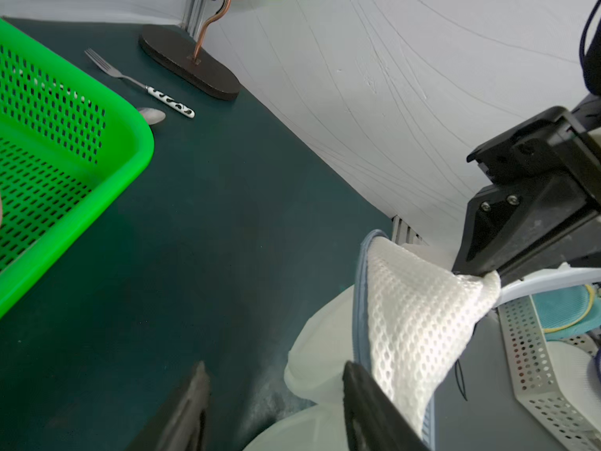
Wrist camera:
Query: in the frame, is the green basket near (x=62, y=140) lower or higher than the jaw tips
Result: The green basket near (x=62, y=140) is higher in the frame.
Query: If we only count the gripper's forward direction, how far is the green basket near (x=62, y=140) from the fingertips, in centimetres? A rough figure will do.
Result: Approx. 25 cm.
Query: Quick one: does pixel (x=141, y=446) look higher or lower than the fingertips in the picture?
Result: In the picture, pixel (x=141, y=446) appears lower than the fingertips.
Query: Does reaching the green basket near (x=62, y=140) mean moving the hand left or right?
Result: Easy: left.
